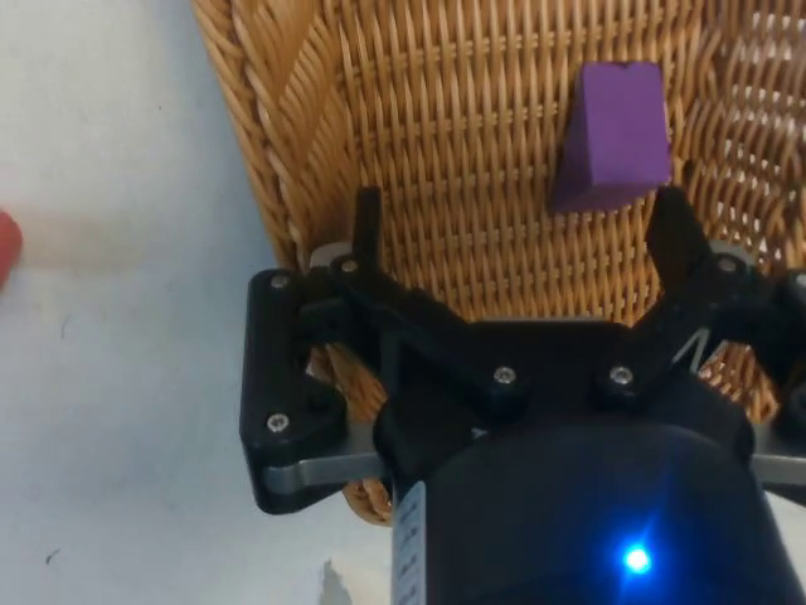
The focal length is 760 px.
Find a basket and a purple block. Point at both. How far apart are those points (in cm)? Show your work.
Basket: at (435, 101), depth ≈ 27.2 cm
Purple block: at (617, 158), depth ≈ 26.8 cm
Offset in the image plane ≈ 6.7 cm
Depth offset = 27.2 - 26.8 = 0.4 cm
Straight-line distance = √(offset in the image plane² + depth offset²) = √(6.7² + 0.4²) = 6.7 cm
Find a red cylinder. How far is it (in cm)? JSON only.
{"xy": [9, 232], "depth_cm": 28.8}
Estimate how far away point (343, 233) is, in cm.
27.2
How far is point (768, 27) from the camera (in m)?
0.25
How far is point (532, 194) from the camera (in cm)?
30.0
